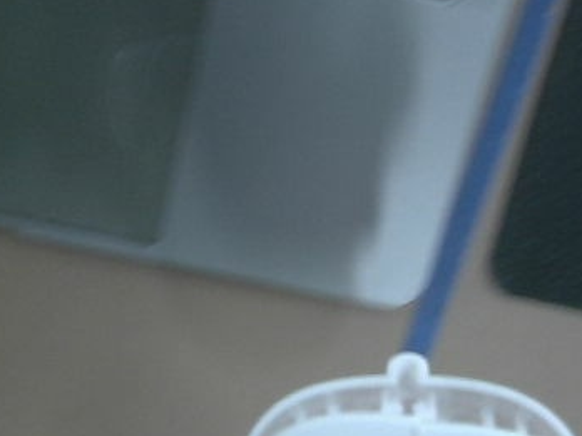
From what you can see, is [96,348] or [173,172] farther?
[96,348]

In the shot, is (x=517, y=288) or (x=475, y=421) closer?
(x=475, y=421)

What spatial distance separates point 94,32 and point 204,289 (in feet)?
0.288

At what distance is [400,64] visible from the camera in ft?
0.762

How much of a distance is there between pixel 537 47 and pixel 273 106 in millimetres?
84

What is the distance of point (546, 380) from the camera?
266 mm

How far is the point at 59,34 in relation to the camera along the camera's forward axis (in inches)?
9.20

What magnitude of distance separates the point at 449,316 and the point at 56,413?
0.137m

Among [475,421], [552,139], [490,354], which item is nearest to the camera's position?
[475,421]

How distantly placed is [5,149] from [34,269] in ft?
0.133

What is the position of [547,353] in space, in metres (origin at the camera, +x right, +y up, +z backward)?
(0.088, -0.047, -0.263)

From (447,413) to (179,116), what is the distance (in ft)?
0.419

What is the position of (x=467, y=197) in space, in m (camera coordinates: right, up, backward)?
(0.057, 0.006, -0.248)

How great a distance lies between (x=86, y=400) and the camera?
0.271 m

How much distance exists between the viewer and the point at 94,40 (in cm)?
23.4

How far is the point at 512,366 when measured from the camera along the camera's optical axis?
0.265 m

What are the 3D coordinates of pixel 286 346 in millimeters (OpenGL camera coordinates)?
(-1, -43, -264)

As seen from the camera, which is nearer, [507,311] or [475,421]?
[475,421]

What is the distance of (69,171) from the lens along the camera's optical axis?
0.246 m

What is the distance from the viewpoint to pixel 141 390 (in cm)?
26.9

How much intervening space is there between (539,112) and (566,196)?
0.097 feet

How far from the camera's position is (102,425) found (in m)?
0.273

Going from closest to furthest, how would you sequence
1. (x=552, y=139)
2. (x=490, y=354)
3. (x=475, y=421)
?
(x=475, y=421) < (x=552, y=139) < (x=490, y=354)
